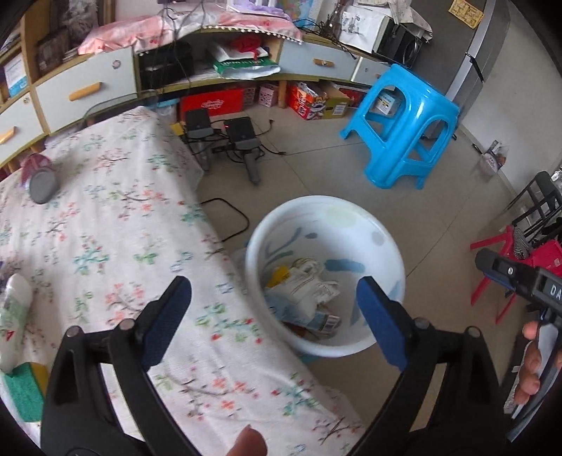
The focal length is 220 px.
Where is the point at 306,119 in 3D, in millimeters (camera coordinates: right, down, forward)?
(163, -488, 952)

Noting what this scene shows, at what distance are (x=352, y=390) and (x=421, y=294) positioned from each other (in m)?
0.385

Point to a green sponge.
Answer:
(21, 393)

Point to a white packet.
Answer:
[14,316]

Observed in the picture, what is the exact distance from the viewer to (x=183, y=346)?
5.44 inches

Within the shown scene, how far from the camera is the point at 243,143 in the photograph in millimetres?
610

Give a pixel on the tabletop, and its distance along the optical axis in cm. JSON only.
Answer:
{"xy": [116, 225], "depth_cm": 18.1}

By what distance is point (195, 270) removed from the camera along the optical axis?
0.176 m

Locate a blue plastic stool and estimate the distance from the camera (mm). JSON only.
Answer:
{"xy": [404, 130], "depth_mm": 623}

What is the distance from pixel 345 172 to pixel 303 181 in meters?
0.203

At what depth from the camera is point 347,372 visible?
16.13 inches

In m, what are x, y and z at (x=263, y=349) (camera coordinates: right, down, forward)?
(-0.008, 0.102, 0.149)

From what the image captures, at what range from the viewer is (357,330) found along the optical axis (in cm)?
23.0

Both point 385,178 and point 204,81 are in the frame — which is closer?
point 204,81

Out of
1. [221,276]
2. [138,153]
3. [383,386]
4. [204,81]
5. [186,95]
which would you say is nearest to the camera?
[221,276]

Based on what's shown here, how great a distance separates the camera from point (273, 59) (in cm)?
70.3

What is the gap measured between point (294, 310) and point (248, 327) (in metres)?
0.135

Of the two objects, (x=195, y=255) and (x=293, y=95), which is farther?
(x=293, y=95)

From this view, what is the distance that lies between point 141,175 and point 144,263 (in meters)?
0.112

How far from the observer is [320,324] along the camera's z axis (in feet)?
0.949

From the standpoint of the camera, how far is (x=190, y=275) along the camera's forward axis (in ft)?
0.565
